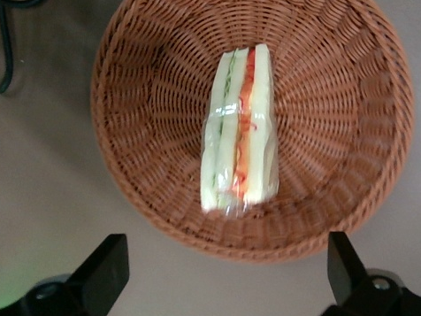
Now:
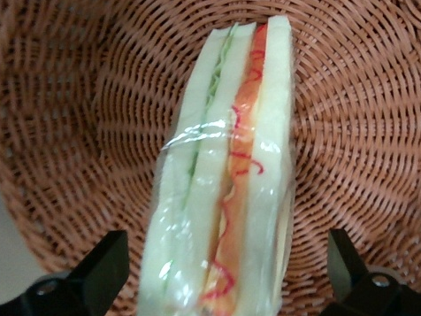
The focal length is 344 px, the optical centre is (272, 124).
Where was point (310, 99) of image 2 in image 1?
[283, 90]
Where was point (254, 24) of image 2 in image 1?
[247, 49]
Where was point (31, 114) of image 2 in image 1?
[118, 110]
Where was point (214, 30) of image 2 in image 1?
[224, 53]
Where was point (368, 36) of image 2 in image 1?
[315, 51]
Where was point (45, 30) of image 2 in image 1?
[125, 59]
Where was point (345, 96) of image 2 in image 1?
[304, 87]
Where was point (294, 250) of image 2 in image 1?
[281, 185]
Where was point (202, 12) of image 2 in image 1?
[216, 42]
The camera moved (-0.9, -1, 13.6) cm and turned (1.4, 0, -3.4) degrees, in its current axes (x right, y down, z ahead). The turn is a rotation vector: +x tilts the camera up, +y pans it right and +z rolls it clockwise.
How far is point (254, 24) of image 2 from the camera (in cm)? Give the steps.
In image 1: (247, 49)
Lens distortion: small
Without the rotation = (247, 49) rotated by (-1.4, 0, 3.4) degrees = (251, 56)
Disparity in y = 56 - 24 = 32 px
Pixels from centre = 56 - 124 = -68 px
Depth = (focal length * move down - pixels from centre * move ahead) / disparity = (344 * (-1) - (-68) * 13.6) / 32 = (-344 - (-924.8)) / 32 = 580.8 / 32 = 18.1 cm
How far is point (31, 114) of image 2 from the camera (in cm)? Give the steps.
In image 1: (118, 110)
Lens distortion: small
Without the rotation = (118, 110) rotated by (-1.4, 0, 3.4) degrees = (119, 109)
Disparity in x = 119 - 31 = 88 px
Pixels from centre = 119 - 272 = -153 px
Depth = (focal length * move right - pixels from centre * move ahead) / disparity = (344 * (-0.9) - (-153) * 13.6) / 88 = (-309.6 - (-2080.8)) / 88 = 1771.2 / 88 = 20.1 cm
